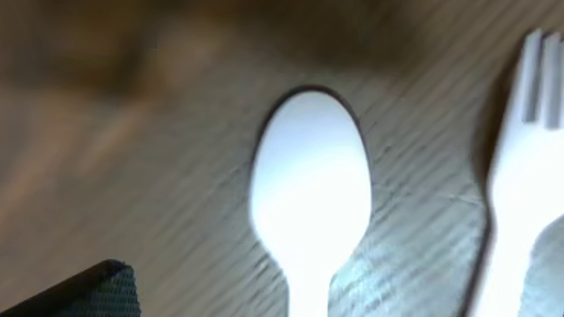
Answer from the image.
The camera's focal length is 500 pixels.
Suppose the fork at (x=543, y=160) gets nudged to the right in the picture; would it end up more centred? no
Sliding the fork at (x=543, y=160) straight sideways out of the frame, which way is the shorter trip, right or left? right
